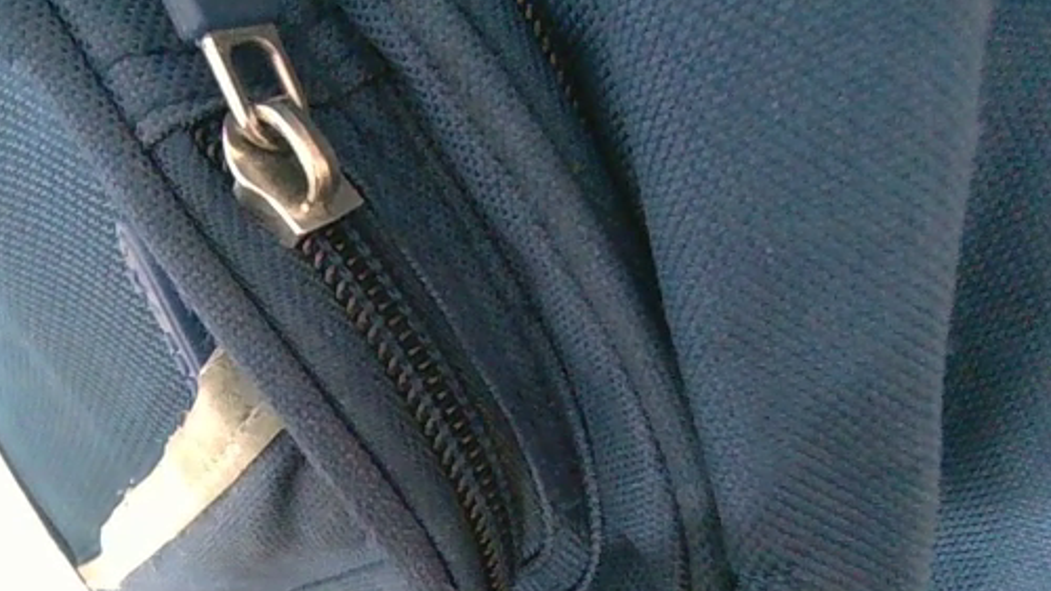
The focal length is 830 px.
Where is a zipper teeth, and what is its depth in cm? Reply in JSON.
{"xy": [347, 268], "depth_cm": 7.8}
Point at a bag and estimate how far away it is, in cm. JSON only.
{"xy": [606, 284], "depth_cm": 7.7}
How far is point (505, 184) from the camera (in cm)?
7.6
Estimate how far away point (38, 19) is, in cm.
6.8
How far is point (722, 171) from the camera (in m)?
0.068
